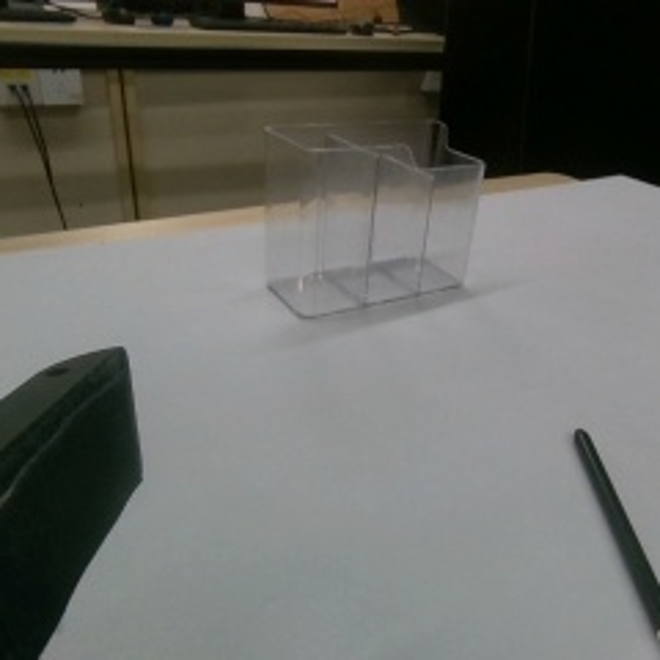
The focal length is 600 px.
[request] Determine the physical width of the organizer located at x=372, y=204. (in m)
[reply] 0.13 m
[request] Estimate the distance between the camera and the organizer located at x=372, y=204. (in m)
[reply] 0.34 m
